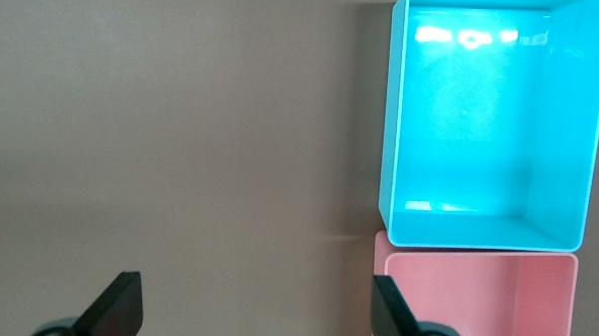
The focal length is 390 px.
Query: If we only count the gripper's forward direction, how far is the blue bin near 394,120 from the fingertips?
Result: 32.2 centimeters
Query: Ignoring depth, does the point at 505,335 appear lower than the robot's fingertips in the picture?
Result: Yes
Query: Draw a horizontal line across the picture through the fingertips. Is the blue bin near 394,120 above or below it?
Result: Above
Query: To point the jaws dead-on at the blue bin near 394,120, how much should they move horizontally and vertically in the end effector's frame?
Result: Right 14.6 centimeters and up 4.8 centimeters
